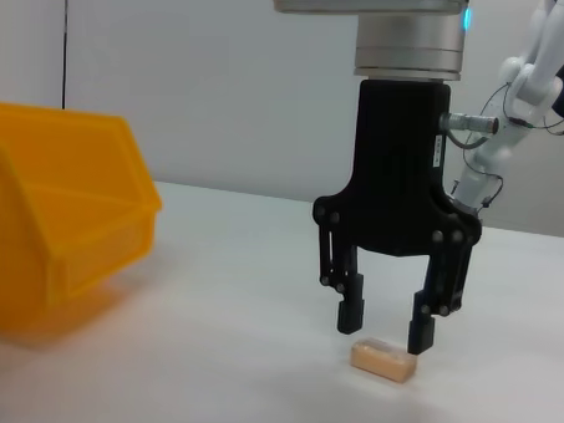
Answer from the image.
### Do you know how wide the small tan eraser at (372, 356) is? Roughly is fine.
2 centimetres

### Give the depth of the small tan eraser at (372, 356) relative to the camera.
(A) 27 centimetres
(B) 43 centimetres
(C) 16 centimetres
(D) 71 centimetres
B

